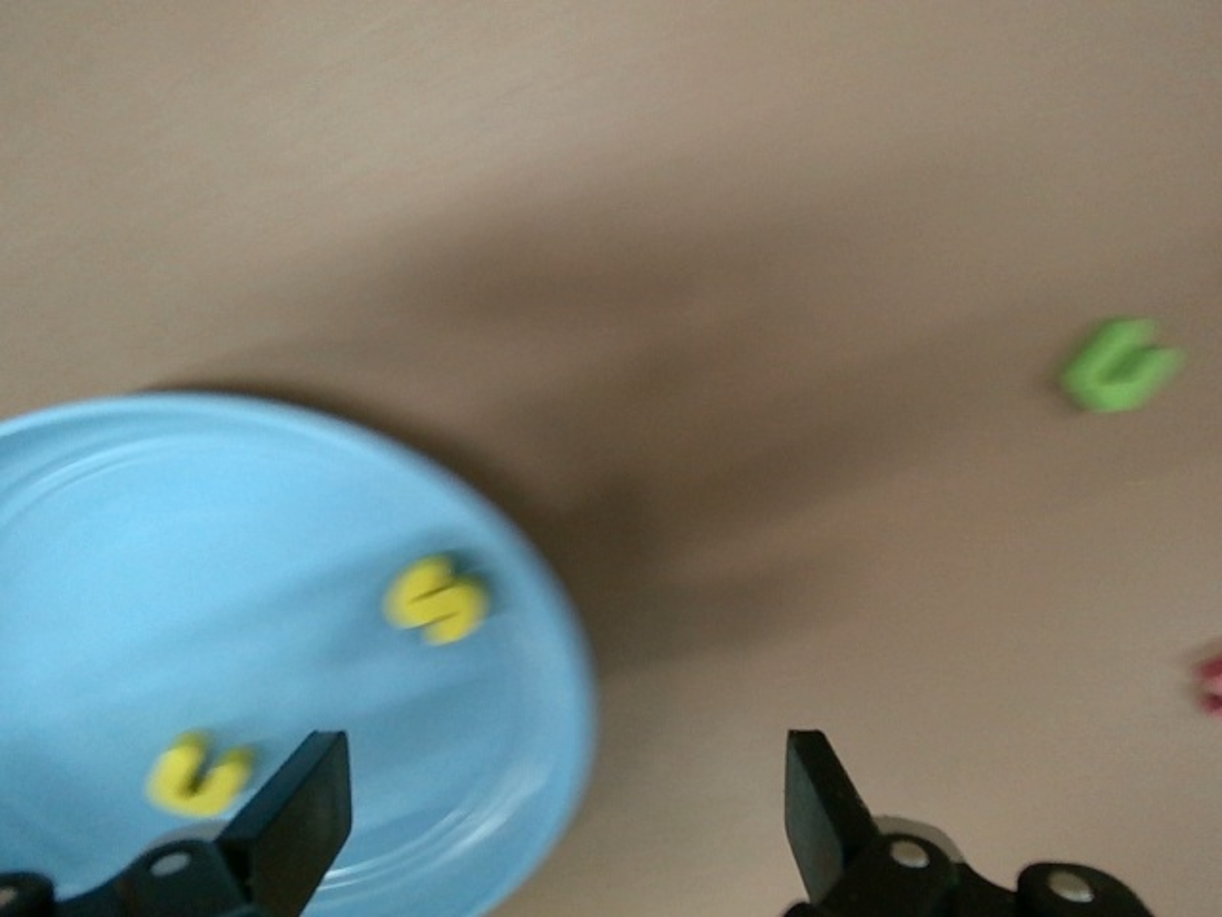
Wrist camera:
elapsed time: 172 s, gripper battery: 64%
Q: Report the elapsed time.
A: The elapsed time is 172 s.
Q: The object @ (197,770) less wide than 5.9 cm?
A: Yes
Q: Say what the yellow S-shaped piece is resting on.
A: a blue plate
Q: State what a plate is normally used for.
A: serving or holding food
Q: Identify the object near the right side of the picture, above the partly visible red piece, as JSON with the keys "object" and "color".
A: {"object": "U-shaped letter piece", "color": "green"}
